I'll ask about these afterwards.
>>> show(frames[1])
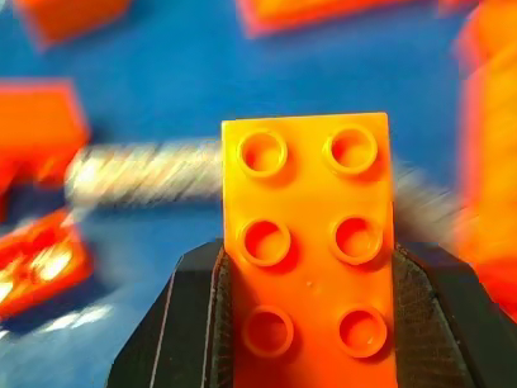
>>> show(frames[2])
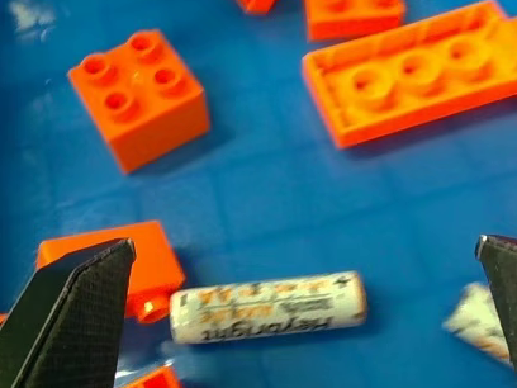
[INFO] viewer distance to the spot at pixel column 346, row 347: 13.6 cm
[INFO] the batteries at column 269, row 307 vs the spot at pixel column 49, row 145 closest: the batteries at column 269, row 307
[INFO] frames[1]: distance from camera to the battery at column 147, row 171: 12.4 cm
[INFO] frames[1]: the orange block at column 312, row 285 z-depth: 9.1 cm
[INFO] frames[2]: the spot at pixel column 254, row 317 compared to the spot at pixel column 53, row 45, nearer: the spot at pixel column 254, row 317
